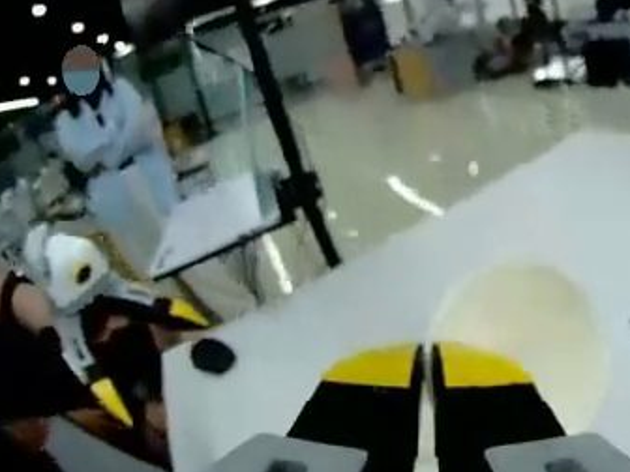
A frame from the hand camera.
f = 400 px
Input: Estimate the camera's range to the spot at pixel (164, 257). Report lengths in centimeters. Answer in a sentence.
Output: The spot at pixel (164, 257) appears at a camera distance of 72.7 cm.
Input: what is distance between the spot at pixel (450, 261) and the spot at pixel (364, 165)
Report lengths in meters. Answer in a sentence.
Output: A string stretched from the spot at pixel (450, 261) to the spot at pixel (364, 165) would measure 3.123 m.
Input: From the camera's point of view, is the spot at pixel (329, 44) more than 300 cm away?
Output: Yes
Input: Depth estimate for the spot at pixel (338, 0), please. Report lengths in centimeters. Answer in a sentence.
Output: Looking through the camera, the spot at pixel (338, 0) is about 500.5 cm away.
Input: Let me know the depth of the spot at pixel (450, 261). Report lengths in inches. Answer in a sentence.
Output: The camera is separated from the spot at pixel (450, 261) by 25.8 in.
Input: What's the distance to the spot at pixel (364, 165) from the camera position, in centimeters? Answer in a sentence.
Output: From the viewpoint of this photo, the spot at pixel (364, 165) is 368.8 cm away.
